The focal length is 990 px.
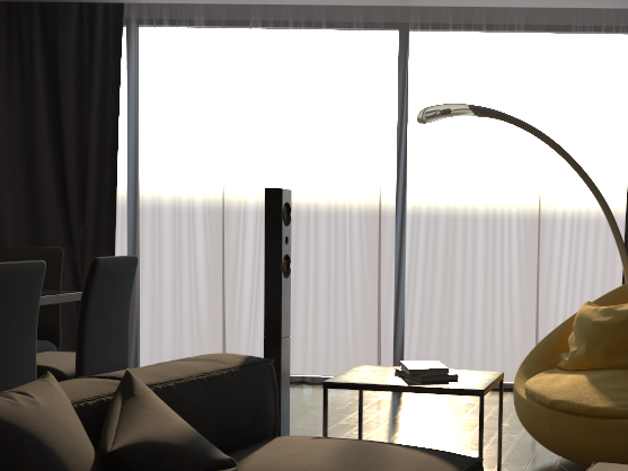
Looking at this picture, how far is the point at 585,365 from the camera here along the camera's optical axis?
4.72m

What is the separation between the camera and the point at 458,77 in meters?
6.73

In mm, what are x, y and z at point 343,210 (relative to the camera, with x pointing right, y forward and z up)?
(206, 6972, 175)

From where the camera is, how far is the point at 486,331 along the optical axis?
6734mm

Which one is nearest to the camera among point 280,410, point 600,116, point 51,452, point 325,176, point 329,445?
point 51,452

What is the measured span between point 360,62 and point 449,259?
146cm

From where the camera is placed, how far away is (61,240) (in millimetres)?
7290

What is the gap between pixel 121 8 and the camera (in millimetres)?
7104

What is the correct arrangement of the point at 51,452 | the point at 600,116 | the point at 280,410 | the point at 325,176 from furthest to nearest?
the point at 325,176 → the point at 600,116 → the point at 280,410 → the point at 51,452

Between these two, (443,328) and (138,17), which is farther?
(138,17)

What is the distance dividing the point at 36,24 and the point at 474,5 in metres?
2.97

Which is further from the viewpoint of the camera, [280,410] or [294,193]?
[294,193]

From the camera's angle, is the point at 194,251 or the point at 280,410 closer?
the point at 280,410

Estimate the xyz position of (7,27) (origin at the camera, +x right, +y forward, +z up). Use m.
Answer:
(-2.01, 7.31, 1.38)

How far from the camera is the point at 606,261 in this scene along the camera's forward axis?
21.4 feet

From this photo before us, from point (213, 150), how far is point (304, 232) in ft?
2.78

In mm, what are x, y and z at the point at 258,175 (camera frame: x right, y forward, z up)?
(-367, 7131, 414)

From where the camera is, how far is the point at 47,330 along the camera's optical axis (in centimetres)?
565

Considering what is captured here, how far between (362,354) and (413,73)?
1952 mm

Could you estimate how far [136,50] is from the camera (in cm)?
732

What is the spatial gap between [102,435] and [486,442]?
2914 millimetres

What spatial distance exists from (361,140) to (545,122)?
1.26 metres

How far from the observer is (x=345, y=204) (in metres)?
6.97
